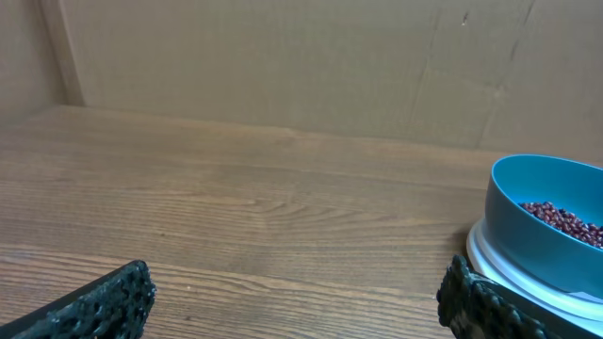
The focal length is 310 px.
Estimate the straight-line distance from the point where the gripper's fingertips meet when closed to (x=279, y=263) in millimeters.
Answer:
230

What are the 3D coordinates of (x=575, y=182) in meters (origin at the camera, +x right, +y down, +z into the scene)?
(0.304, 0.013, 0.338)

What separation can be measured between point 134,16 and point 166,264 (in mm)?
467

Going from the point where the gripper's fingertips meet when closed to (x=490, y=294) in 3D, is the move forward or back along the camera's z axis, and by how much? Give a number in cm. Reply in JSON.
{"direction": "back", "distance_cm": 2.0}

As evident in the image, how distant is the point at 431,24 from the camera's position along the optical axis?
0.514m

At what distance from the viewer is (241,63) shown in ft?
1.857

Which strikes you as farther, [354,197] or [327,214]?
[354,197]

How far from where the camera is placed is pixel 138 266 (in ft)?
0.295

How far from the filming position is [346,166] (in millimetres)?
501

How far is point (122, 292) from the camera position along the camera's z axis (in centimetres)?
8.1

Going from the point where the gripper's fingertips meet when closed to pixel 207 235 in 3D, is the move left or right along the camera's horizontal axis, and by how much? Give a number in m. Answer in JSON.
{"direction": "left", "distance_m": 0.105}

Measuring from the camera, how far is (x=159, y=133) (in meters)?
0.550

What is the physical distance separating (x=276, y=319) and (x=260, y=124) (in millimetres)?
425

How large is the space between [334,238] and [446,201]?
0.632 feet

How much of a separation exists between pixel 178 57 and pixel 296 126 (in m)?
0.256

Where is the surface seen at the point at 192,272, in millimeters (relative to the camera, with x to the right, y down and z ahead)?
(-106, 99, 295)

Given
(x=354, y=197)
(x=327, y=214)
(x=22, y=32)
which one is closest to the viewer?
(x=327, y=214)

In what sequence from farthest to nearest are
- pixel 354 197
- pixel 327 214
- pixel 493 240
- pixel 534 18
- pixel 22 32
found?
1. pixel 22 32
2. pixel 534 18
3. pixel 354 197
4. pixel 327 214
5. pixel 493 240

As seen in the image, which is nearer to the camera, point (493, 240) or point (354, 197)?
point (493, 240)

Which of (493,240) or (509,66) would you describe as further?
(509,66)

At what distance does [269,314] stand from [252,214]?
139 mm

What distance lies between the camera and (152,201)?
15.04 inches

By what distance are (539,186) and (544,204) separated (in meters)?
0.021

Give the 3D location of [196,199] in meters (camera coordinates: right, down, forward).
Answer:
(-0.137, 0.037, 0.394)

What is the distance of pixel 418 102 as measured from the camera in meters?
0.581

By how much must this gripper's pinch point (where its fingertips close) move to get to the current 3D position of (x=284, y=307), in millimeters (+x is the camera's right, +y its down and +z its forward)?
(-16, 88, 176)

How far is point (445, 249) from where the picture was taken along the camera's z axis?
35.4 centimetres
